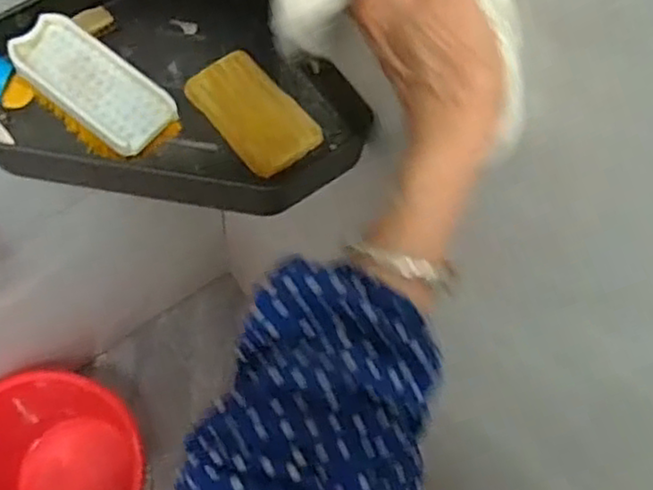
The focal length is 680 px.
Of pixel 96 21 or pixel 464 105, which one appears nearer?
pixel 464 105

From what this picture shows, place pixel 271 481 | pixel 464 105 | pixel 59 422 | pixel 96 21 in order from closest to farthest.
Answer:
pixel 271 481, pixel 464 105, pixel 96 21, pixel 59 422

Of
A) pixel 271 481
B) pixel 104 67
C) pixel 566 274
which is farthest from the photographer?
pixel 104 67

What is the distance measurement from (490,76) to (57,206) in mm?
772

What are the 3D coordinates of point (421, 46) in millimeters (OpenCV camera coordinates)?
(43, -92, 323)

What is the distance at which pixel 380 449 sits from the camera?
0.309 m

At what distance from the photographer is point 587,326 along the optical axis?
0.423 m

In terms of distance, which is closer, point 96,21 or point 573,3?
point 573,3

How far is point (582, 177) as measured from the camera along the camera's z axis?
359 millimetres

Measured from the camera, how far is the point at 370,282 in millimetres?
315

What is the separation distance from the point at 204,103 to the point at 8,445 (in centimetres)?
86.8

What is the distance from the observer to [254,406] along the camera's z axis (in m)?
0.308

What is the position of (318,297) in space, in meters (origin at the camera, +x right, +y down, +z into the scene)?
(-0.004, 0.024, 0.311)

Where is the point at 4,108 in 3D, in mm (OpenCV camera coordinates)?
(-251, -106, 512)

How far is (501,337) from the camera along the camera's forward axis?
52.1 centimetres

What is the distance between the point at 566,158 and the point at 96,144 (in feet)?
1.067

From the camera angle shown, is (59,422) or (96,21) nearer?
(96,21)

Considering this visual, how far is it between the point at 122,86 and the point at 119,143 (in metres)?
0.052

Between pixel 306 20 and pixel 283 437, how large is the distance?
0.204 metres

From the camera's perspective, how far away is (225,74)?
0.529 meters

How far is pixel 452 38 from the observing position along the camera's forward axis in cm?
31.5

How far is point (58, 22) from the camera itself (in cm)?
50.7

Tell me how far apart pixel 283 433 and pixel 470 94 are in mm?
175
